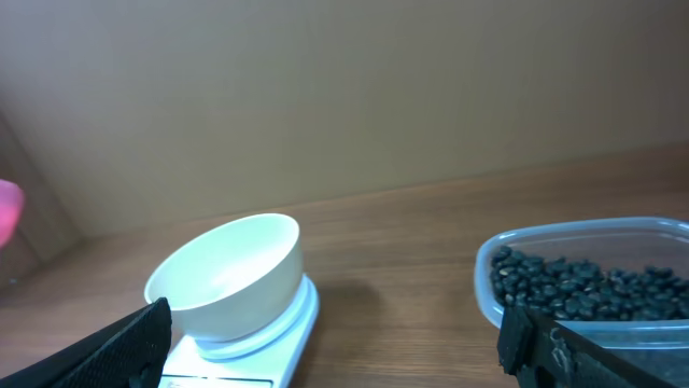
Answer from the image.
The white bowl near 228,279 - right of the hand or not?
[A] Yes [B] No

B

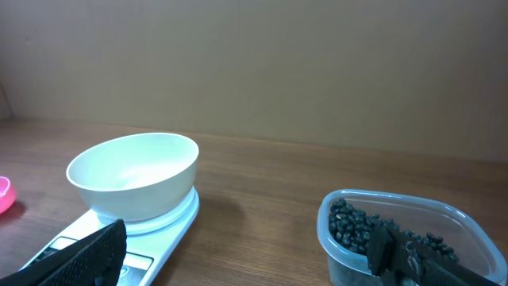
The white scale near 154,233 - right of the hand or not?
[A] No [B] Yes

A

